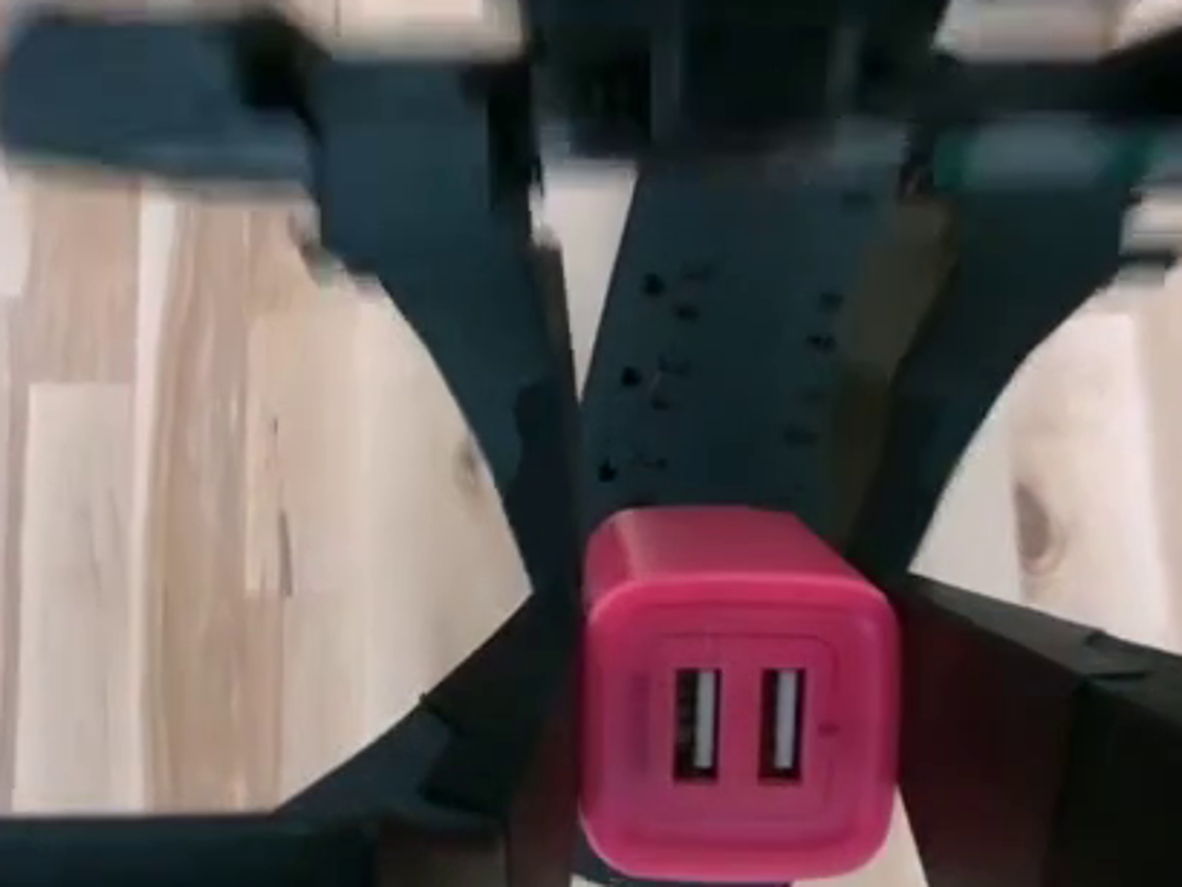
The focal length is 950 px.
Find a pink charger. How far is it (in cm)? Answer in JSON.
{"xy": [738, 691], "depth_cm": 9.2}
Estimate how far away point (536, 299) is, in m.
0.12
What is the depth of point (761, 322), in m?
0.32
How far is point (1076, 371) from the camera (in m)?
0.31
